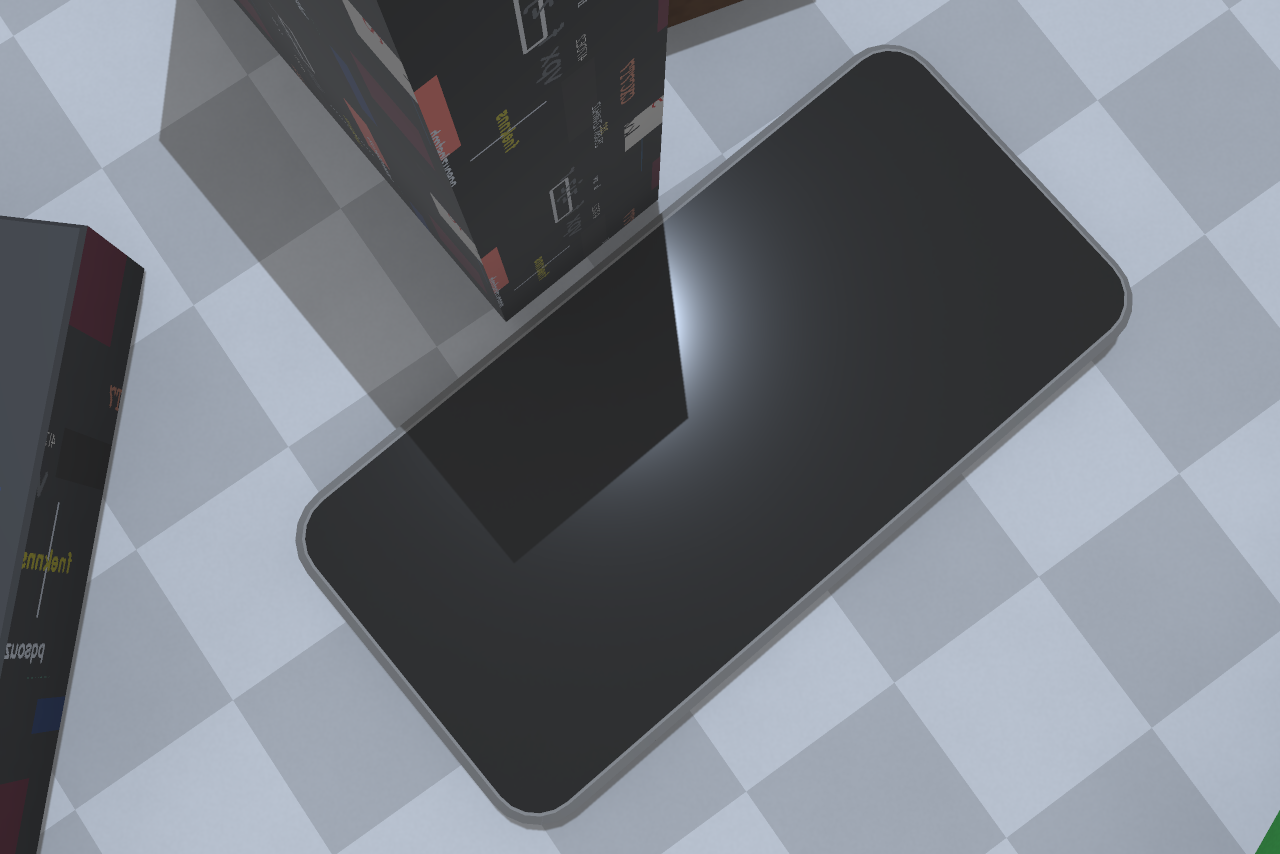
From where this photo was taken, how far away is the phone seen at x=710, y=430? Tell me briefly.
The phone seen at x=710, y=430 sits 8.8 inches from the camera.
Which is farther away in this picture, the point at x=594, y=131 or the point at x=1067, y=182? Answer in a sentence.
Of the point at x=594, y=131 and the point at x=1067, y=182, the one sitting further away is the point at x=1067, y=182.
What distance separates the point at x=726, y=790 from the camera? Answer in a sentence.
Judging by eye, the point at x=726, y=790 is 8.7 inches from the camera.
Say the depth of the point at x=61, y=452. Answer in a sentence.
Measured from the camera, the point at x=61, y=452 is 8.3 inches away.
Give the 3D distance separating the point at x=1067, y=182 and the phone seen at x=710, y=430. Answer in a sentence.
The segment joining the point at x=1067, y=182 and the phone seen at x=710, y=430 has a length of 3.2 inches.
